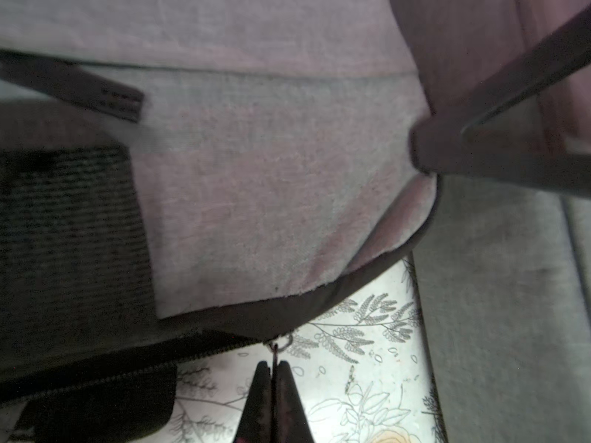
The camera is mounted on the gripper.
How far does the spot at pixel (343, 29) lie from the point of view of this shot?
0.101 m
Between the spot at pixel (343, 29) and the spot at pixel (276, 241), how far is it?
0.084 m
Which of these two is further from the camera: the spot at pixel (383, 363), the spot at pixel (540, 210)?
the spot at pixel (383, 363)
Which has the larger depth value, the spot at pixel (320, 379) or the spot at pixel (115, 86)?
the spot at pixel (320, 379)
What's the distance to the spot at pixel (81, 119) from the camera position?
0.066 m
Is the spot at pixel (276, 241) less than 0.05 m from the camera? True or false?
false
